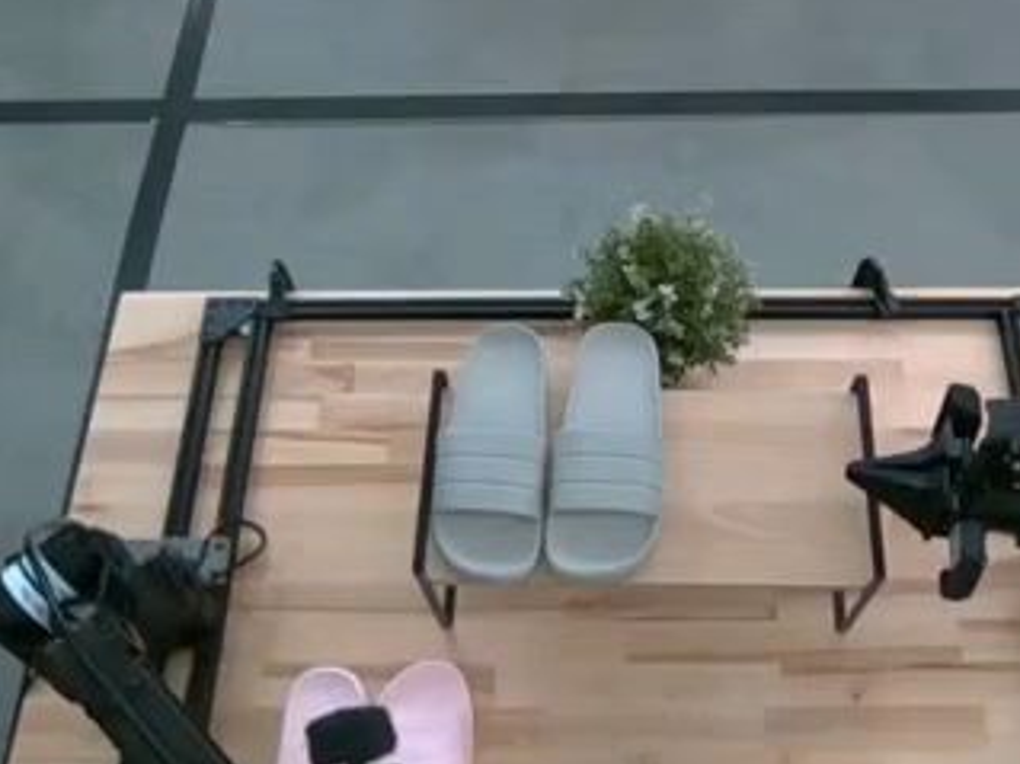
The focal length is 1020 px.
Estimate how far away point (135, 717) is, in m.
0.604
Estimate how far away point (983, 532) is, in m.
0.704
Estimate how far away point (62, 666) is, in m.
0.599
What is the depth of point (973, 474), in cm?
78.7
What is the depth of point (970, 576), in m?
0.706
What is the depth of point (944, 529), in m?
0.756
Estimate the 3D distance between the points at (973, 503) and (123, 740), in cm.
59.0
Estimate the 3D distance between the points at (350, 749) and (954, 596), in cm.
46.2
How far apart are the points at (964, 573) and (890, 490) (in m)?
0.093
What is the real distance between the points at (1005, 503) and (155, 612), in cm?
71.2
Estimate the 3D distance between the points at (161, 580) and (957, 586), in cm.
66.4
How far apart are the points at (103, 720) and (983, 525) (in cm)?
57.9
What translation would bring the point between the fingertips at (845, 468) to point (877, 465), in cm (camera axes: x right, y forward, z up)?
2.3, -0.6, 0.3
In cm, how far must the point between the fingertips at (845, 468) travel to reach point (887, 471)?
3.2
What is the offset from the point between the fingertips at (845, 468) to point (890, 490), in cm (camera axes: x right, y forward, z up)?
3.1, -1.3, -1.7
